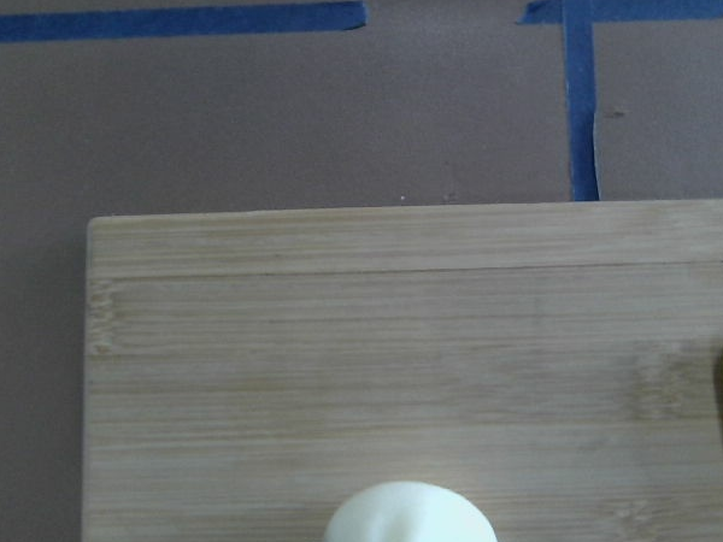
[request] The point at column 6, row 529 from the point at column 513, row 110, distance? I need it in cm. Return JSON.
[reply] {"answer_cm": 21.4}
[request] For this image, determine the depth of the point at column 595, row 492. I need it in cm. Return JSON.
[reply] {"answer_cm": 15.9}
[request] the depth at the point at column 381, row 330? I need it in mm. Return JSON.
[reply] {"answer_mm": 165}
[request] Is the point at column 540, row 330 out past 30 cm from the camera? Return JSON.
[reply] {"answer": false}
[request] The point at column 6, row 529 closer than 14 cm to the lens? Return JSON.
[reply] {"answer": false}
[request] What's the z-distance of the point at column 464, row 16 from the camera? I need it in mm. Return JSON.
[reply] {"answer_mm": 191}
